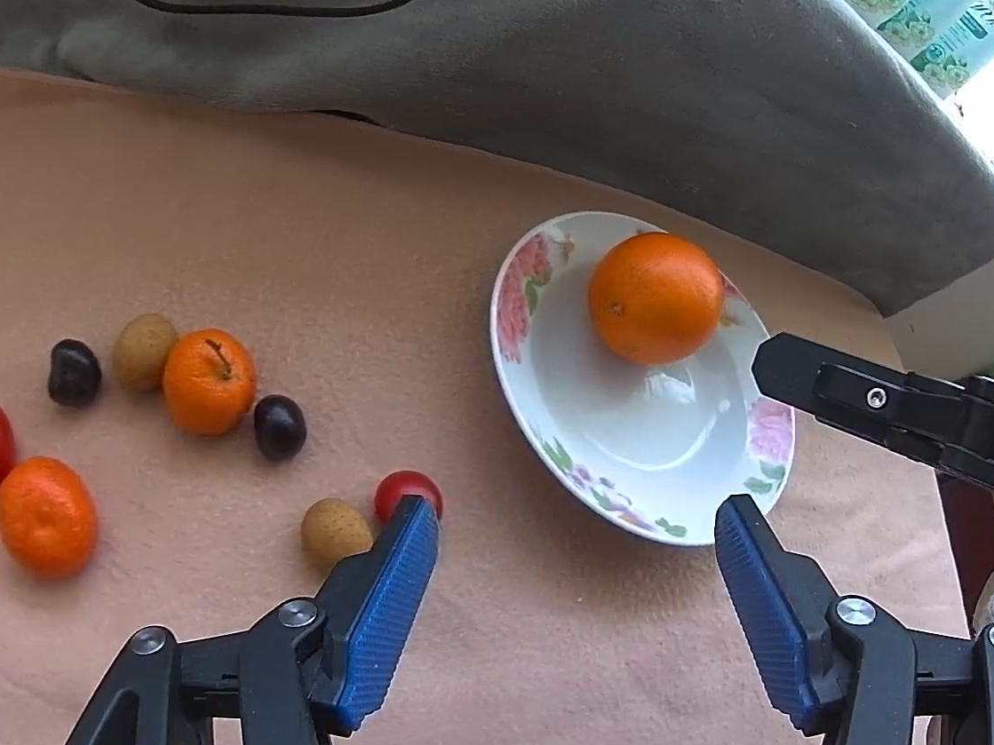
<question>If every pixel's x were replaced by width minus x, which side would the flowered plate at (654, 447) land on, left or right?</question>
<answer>Left.</answer>
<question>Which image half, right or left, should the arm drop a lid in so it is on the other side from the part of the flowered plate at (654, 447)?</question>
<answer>Left.</answer>
